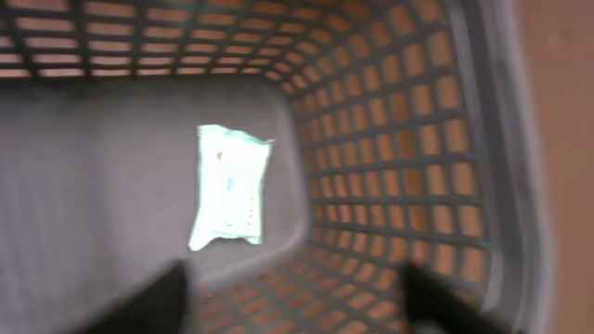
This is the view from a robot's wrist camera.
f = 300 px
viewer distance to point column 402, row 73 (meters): 0.257
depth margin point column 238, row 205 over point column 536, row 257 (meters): 0.140
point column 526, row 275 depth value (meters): 0.206
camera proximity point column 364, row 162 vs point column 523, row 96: point column 523, row 96
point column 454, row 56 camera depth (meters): 0.223
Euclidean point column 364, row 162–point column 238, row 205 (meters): 0.149
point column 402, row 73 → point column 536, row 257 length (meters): 0.169
